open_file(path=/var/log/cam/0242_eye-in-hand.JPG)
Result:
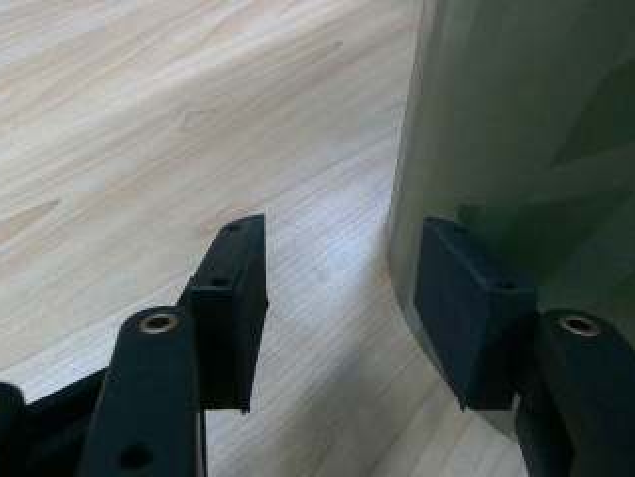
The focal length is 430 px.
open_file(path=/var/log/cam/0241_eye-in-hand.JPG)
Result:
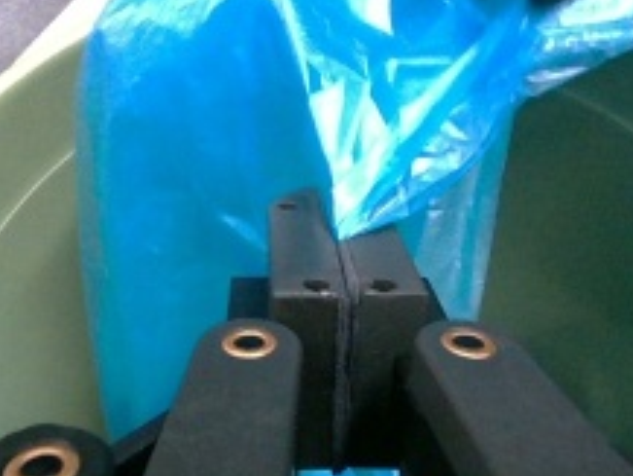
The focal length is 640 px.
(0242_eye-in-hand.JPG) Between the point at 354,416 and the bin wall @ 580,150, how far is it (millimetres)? Estimated: 102 millimetres.
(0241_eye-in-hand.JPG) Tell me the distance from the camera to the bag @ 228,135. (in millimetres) The depth is 118 millimetres.
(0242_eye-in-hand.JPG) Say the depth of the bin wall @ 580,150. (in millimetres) Around 76 millimetres.
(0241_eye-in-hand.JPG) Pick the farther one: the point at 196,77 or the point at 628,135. The point at 628,135, I'd say.
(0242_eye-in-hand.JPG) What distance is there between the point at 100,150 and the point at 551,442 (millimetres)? Approximately 202 millimetres.
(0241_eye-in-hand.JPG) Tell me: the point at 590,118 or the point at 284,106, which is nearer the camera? That's the point at 284,106.
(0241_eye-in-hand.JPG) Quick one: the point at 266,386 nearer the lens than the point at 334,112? yes
